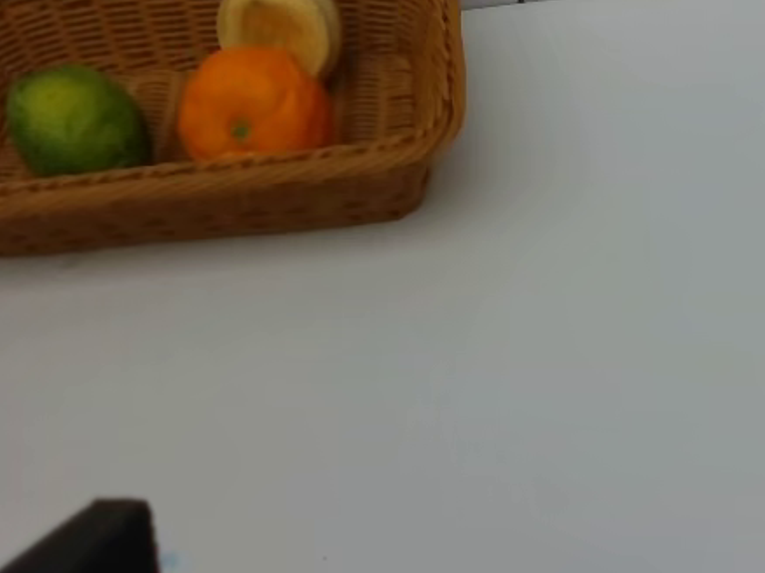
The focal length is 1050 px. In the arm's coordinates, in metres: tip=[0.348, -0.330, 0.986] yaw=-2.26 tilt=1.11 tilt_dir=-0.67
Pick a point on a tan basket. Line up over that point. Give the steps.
Tan basket: at (213, 207)
Where the gripper would land: below the picture
Error right in the picture ≈ -0.156 m
Error up in the picture ≈ 0.299 m
Picture right, in the arm's axes = (cos(yaw), sin(yaw)) = (cos(-2.26), sin(-2.26)) = (-0.636, -0.772)
Picture up, in the arm's axes = (-sin(yaw), cos(yaw)) = (0.772, -0.636)
Move = error right × picture right + error up × picture up = -0.156 × (-0.636, -0.772) + 0.299 × (0.772, -0.636) = (0.330, -0.070) m
Target = tip + move = (0.348, -0.330) + (0.330, -0.070) = (0.678, -0.400) m
Length of the move = √(0.330² + (-0.070)²) = 0.337 m
Lined up already (within 0.02 m)? 0.337 ≥ 0.02, so no
